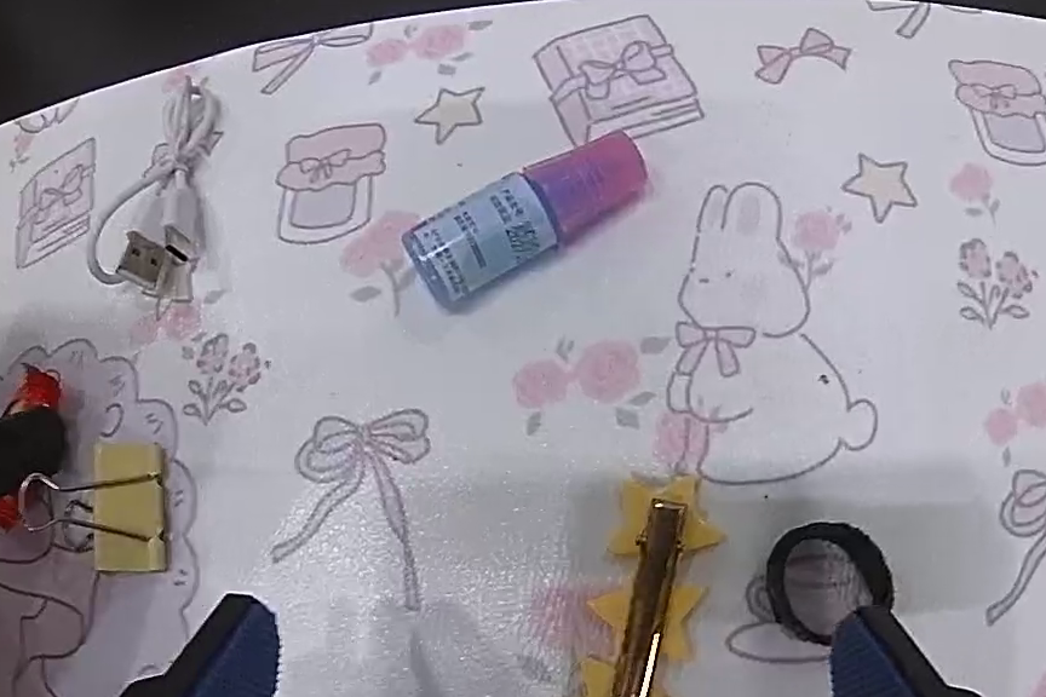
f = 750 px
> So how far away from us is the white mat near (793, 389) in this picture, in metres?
Close to 0.156 m.
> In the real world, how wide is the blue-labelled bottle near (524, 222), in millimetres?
About 19 mm, judging by the image.
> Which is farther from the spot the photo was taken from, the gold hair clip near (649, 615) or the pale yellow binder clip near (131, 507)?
The pale yellow binder clip is deeper.
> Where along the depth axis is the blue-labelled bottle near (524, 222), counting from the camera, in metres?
Somewhere near 0.156 m.
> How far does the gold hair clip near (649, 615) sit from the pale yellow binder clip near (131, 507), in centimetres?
My estimate is 12.7 cm.
